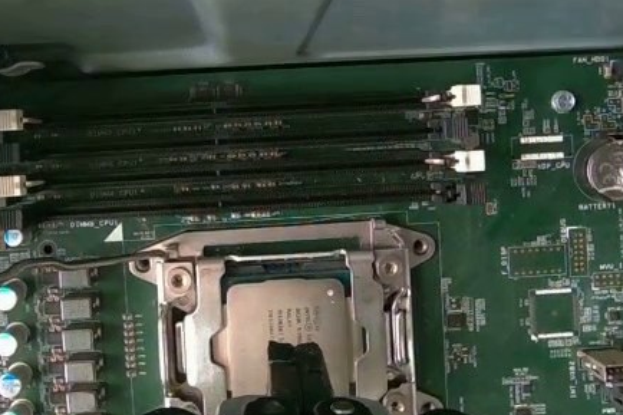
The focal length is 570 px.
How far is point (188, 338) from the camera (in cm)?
18.4
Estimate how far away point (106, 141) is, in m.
0.19
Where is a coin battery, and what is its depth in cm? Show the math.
Pixel: (606, 168)
Opposite edges: (610, 135), (610, 200)
Apparent size = 200 - 135 = 65 px
Actual size: about 2.2 cm
Distance = focal length * actual size / apparent size = 570 * 2.2 / 65 = 19.3 cm
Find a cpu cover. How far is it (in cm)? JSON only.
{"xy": [185, 335], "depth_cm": 18.5}
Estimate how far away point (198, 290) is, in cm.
18.4
